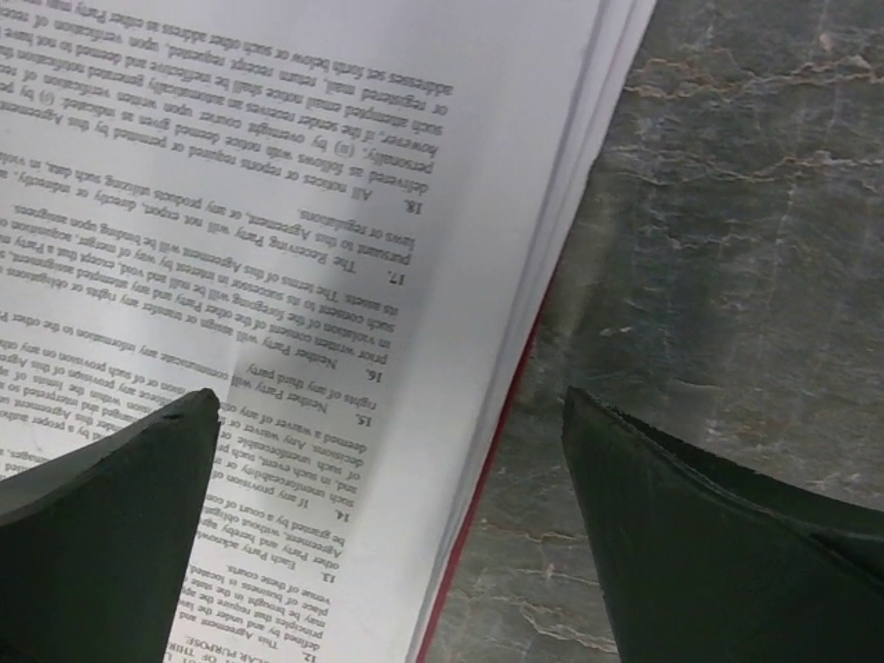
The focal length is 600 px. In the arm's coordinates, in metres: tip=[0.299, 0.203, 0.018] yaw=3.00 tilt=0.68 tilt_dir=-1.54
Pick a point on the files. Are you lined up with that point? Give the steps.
Files: at (156, 207)
Where the gripper would land, going straight down: (394, 391)
Offset right in the picture ~ -0.061 m
Offset up in the picture ~ 0.048 m
Picture right, in the arm's axes = (cos(yaw), sin(yaw)) = (cos(3.00), sin(3.00)) = (-0.990, 0.141)
Picture up, in the arm's axes = (-sin(yaw), cos(yaw)) = (-0.141, -0.990)
Move = offset right * picture right + offset up * picture up = -0.061 * (-0.990, 0.141) + 0.048 * (-0.141, -0.990) = (0.054, -0.056) m
Goal = tip + move = (0.299, 0.203) + (0.054, -0.056) = (0.353, 0.147) m
Length of the move = sqrt(0.054**2 + (-0.056)**2) = 0.078 m
Lined up (within 0.02 m)? 0.078 >= 0.02, so no
